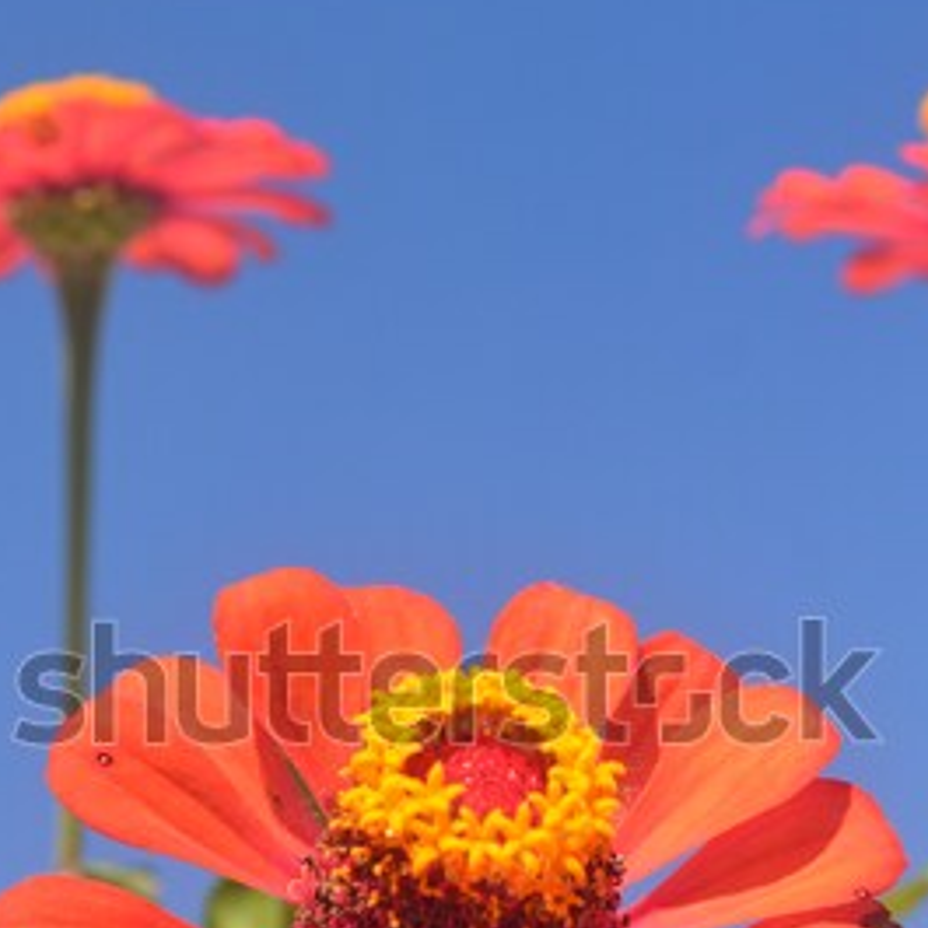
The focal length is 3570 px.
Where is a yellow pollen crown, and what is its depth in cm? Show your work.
Pixel: (442, 807)
Edges: (358, 747), (611, 835)
Size in the image = √((611 - 358)² + (835 - 747)²) = 268 px
Physical size ≈ 1.9 cm
Distance = focal length × physical size / size in the image = 3570 × 1.9 / 268 = 25.3 cm
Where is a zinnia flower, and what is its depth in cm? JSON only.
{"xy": [474, 922], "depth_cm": 26.1}
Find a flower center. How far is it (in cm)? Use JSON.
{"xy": [467, 884], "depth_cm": 26.0}
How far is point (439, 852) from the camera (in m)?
0.26
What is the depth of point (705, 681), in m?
0.27
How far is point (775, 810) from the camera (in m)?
0.27
